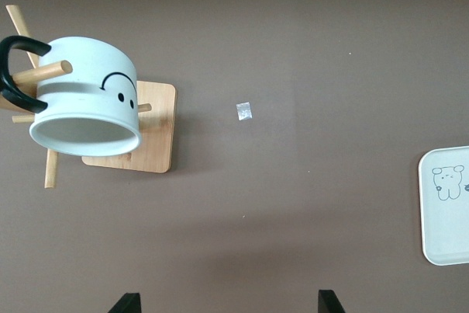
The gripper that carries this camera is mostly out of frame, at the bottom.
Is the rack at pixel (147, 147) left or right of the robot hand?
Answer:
Going by the photo, left.
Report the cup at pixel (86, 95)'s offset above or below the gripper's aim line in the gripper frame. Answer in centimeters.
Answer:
You'd move 13.1 centimeters up.
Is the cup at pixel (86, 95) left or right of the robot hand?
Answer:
Going by the photo, left.
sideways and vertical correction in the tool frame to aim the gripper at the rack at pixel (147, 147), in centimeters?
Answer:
Go 17.8 centimeters left and 9.6 centimeters up.
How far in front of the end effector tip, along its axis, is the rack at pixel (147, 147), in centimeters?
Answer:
Looks like 39.2 centimeters.
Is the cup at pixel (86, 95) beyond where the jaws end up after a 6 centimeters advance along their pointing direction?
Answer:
yes
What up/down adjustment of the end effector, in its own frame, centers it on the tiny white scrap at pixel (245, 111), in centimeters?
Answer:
Move the gripper 16.0 centimeters up.
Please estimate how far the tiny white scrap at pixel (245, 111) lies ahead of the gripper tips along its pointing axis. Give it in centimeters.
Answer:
40.0 centimeters or so.
